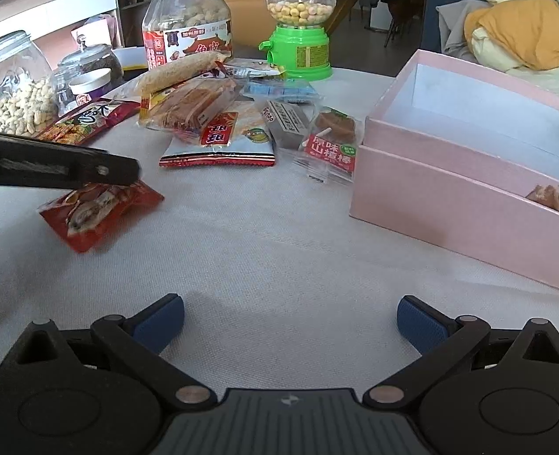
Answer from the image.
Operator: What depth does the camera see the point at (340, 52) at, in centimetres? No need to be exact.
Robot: 233
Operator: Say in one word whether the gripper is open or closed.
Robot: Open
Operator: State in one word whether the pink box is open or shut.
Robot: Open
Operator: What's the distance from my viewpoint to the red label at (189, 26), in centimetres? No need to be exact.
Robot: 32
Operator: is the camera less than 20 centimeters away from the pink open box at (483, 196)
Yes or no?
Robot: Yes
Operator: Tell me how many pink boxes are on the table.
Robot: There is one pink box.
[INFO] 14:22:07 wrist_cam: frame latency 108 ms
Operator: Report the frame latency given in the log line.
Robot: 108 ms
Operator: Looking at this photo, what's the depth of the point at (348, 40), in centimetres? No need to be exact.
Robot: 266
